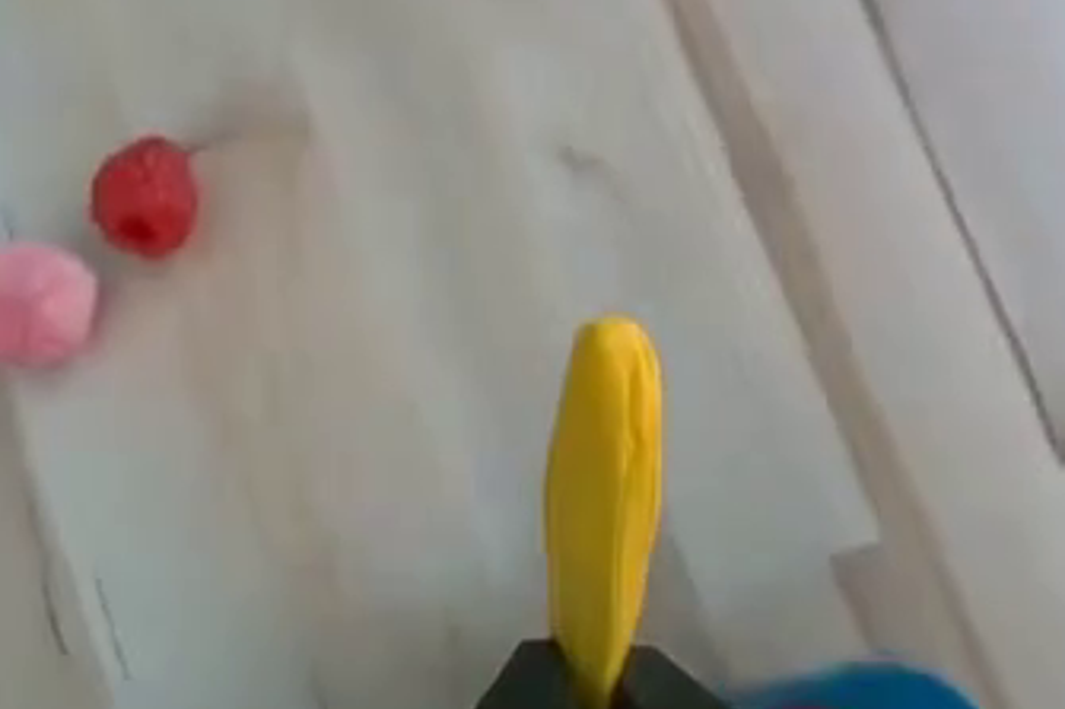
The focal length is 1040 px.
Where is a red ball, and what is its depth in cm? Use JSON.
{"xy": [144, 185], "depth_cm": 22.7}
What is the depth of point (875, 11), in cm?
24.3
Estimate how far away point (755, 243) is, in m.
0.240
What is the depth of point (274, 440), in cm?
24.0
